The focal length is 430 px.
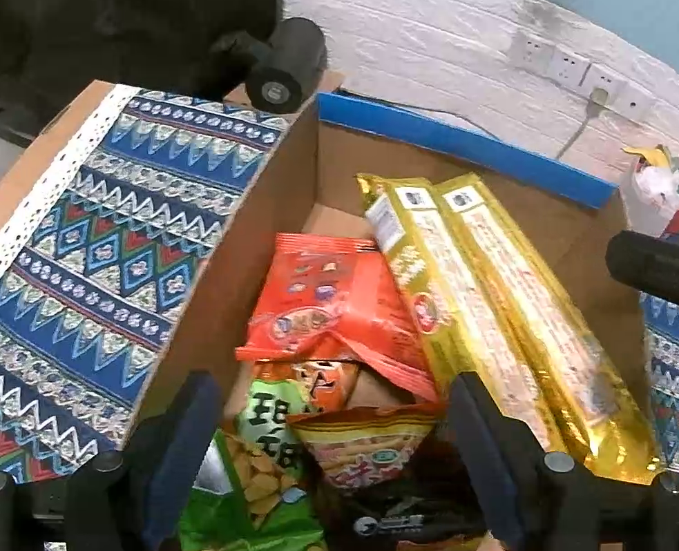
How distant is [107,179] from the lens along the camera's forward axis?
13.72 inches

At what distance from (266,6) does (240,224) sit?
75.7 centimetres

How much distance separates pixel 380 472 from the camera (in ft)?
0.631

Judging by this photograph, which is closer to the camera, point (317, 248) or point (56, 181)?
point (317, 248)

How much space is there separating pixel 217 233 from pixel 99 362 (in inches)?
5.58

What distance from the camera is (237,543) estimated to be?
154 mm

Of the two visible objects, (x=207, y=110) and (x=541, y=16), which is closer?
(x=207, y=110)

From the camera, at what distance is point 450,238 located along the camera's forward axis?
0.215 metres

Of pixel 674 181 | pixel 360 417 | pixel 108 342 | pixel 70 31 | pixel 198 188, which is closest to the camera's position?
pixel 360 417

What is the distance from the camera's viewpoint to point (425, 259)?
206 millimetres

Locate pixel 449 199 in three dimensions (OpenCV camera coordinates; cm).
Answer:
(6.5, -4.5, 24.2)

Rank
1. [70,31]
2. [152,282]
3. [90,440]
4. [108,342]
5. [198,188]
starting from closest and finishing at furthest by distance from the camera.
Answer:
[90,440], [108,342], [152,282], [198,188], [70,31]

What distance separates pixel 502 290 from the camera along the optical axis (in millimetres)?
199

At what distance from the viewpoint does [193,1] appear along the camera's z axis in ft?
1.785

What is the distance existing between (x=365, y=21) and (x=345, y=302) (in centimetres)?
80.3

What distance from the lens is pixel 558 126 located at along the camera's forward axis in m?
0.825

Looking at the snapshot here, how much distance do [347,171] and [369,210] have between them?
88 mm

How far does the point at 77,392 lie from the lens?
24.9 cm

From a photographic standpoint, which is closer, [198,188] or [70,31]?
[198,188]

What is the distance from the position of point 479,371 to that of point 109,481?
148mm

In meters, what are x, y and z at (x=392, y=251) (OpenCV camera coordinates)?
(0.028, -0.012, 0.222)

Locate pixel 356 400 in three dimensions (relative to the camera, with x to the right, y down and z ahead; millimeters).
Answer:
(11, 80, 264)

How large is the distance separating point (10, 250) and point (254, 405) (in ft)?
0.907
